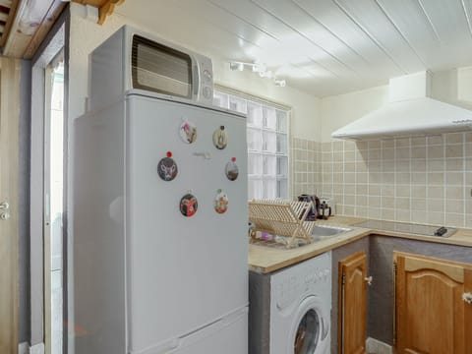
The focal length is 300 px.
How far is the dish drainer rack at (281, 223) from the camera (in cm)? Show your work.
Edge pixels: (249, 222), (314, 222)
Real size: about 36.7 cm
Apparent size = 314 - 249 = 65 px
Depth = focal length * real size / apparent size = 300 * 36.7 / 65 = 169.4 cm
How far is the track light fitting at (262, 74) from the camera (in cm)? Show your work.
Edge pixels: (229, 62), (286, 82)
Real size: about 41.8 cm
Apparent size = sqrt((286 - 229)^2 + (82 - 62)^2) = 60 px
Depth = focal length * real size / apparent size = 300 * 41.8 / 60 = 209.0 cm
